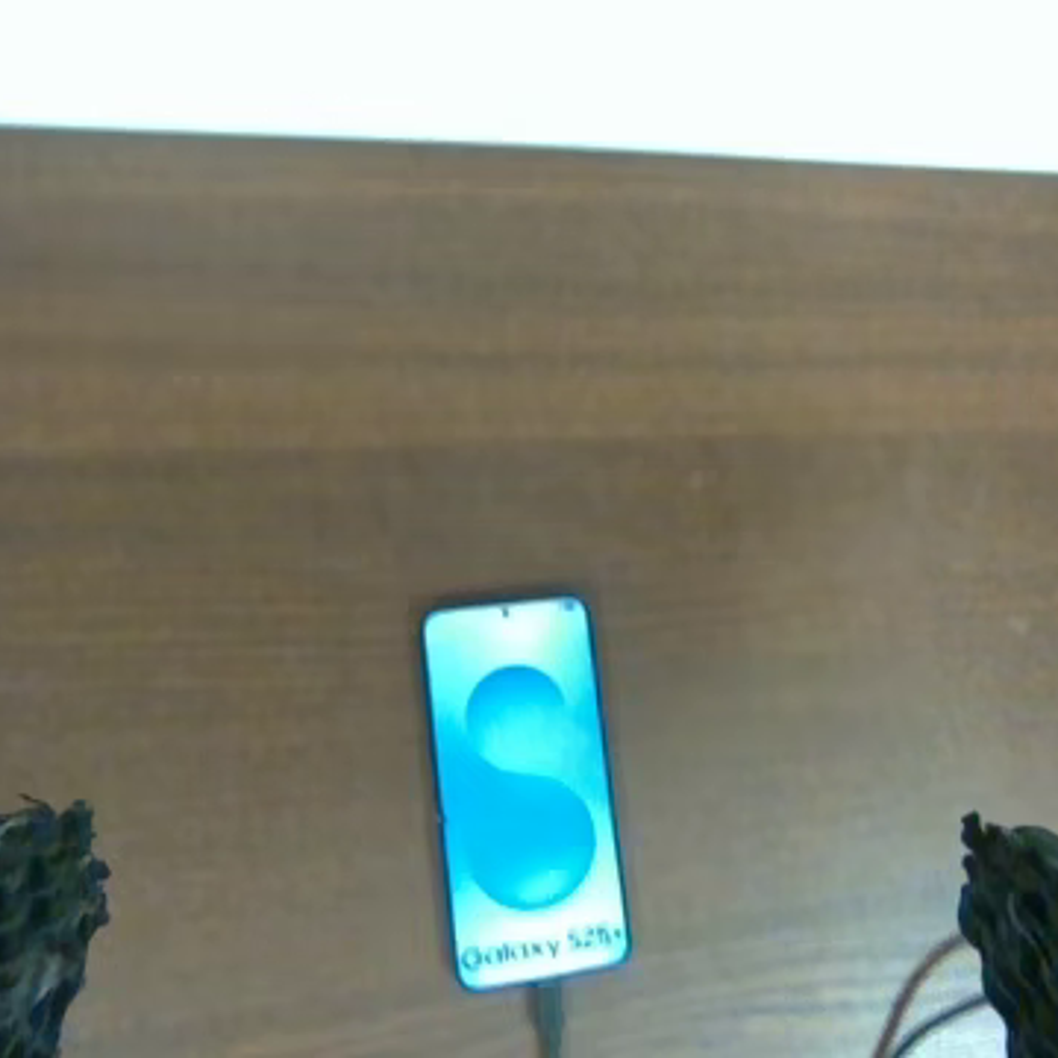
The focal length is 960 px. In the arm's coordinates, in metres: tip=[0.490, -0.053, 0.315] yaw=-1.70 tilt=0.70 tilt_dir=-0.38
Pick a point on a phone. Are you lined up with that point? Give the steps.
Phone: at (512, 689)
Spot straight below the gripper: (391, 767)
Error right in the image ≈ 0.049 m
Error up in the image ≈ 0.034 m
Image right, in the arm's axes = (cos(yaw), sin(yaw)) = (cos(-1.70), sin(-1.70)) = (-0.129, -0.992)
Image up, in the arm's axes = (-sin(yaw), cos(yaw)) = (0.992, -0.129)
Move = error right × image right + error up × image up = 0.049 × (-0.129, -0.992) + 0.034 × (0.992, -0.129) = (0.027, -0.053) m
Goal = tip + move = (0.490, -0.053) + (0.027, -0.053) = (0.517, -0.106) m
Distance to move = √(0.027² + (-0.053)²) = 0.059 m
Lined up (within 0.02 m)? 0.059 ≥ 0.02, so no
